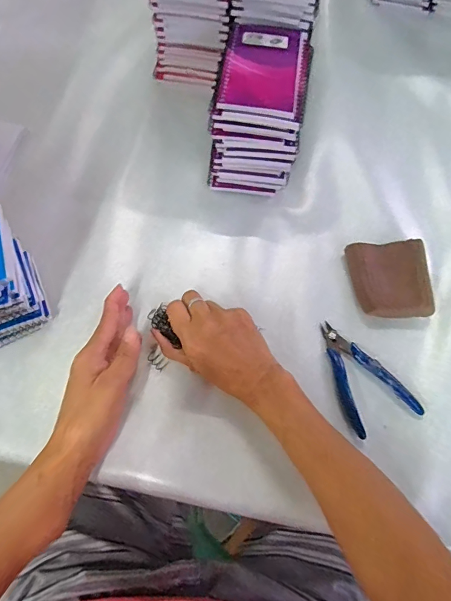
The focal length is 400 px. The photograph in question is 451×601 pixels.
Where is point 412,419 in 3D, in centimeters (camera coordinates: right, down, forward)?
(18.2, 11.6, 39.5)

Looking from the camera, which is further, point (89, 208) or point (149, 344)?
point (89, 208)

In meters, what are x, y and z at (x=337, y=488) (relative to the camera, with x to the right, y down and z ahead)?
(0.088, 0.149, 0.319)

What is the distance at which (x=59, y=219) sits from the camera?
1.548 feet

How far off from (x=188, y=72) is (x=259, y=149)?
0.688 ft

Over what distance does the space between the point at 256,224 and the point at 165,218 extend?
0.109 meters

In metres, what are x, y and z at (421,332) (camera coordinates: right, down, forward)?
(0.209, 0.034, 0.431)

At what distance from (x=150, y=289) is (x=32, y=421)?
17.2 cm

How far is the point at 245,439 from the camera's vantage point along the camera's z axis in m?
0.388

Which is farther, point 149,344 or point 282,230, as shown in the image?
point 282,230

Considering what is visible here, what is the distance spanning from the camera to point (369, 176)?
0.520 meters

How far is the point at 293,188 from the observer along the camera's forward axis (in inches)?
20.22

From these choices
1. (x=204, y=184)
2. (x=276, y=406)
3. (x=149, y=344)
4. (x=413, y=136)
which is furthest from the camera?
(x=413, y=136)

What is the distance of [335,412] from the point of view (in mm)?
397

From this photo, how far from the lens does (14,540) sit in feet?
0.960

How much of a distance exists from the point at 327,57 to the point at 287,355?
1.596 feet

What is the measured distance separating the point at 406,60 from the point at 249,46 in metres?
0.337

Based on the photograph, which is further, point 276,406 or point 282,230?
point 282,230

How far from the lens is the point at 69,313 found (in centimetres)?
43.2

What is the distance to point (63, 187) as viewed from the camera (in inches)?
19.35

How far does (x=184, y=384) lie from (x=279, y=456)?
4.47 inches

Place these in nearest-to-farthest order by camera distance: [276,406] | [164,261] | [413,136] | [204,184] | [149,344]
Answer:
[276,406] → [149,344] → [164,261] → [204,184] → [413,136]

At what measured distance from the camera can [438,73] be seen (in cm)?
63.4
